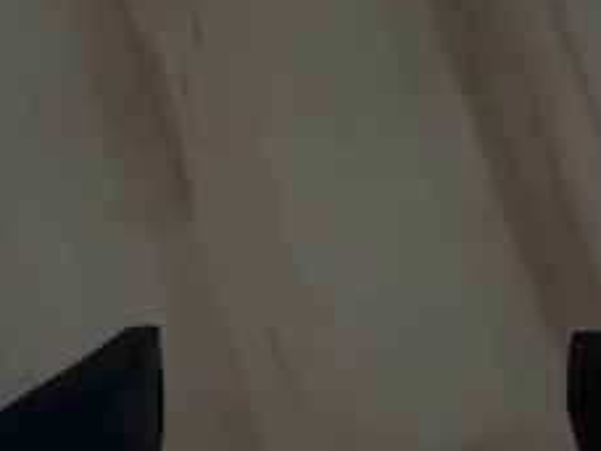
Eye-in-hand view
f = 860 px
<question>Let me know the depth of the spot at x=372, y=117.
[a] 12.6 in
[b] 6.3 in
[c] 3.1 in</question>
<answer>a</answer>
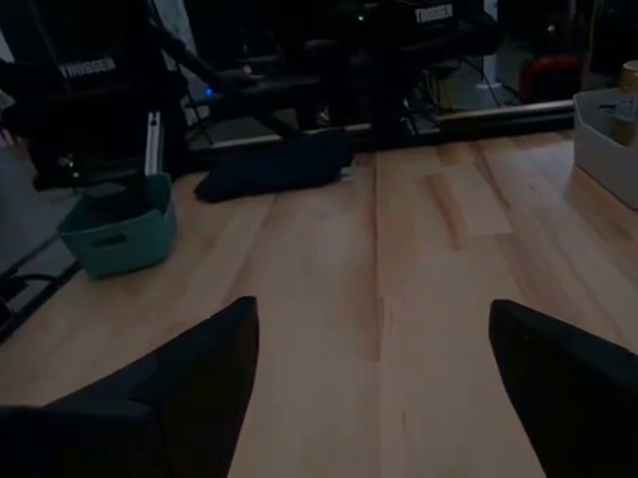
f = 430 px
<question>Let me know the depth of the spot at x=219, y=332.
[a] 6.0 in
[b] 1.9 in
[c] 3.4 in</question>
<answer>c</answer>
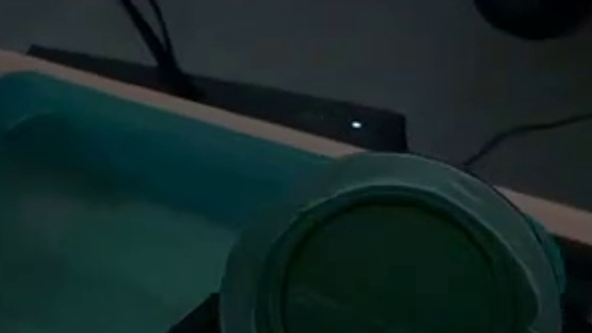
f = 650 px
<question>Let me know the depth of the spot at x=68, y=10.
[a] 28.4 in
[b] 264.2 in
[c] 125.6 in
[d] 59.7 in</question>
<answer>d</answer>
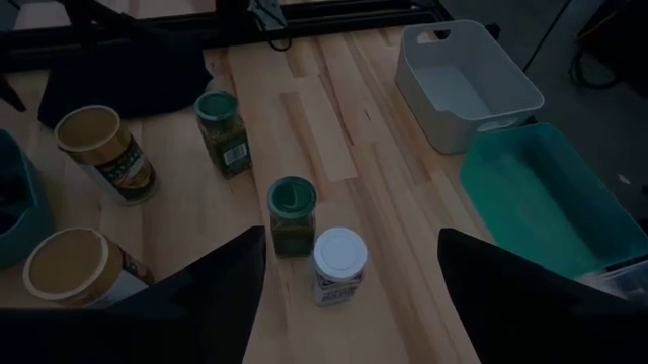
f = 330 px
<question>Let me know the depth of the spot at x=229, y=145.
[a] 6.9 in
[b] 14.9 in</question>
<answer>b</answer>
